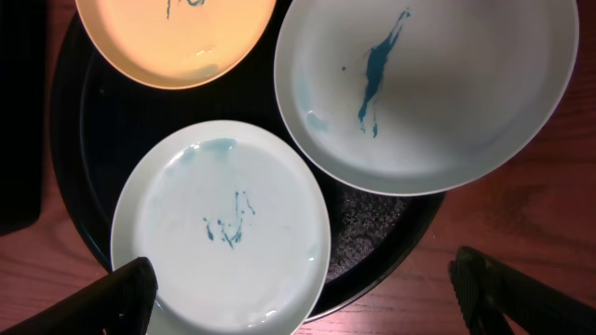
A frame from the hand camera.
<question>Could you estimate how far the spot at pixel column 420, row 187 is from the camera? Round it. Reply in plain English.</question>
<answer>The spot at pixel column 420, row 187 has a depth from the camera of 8 in.</answer>
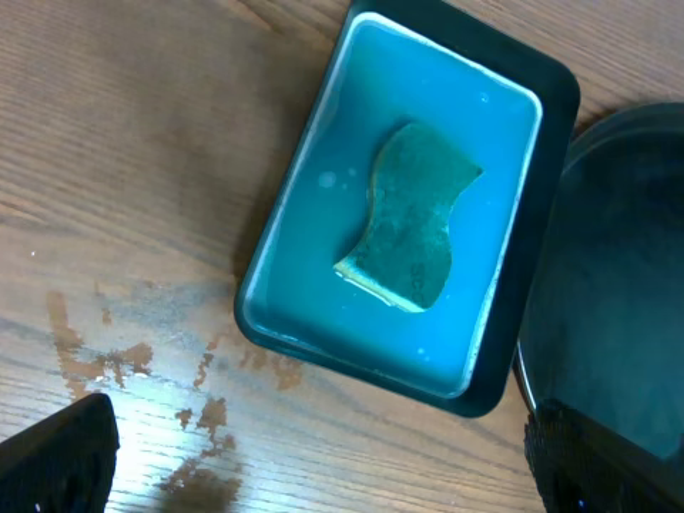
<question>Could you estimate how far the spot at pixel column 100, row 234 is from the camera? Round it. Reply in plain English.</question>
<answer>The spot at pixel column 100, row 234 has a depth from the camera of 11 in.</answer>
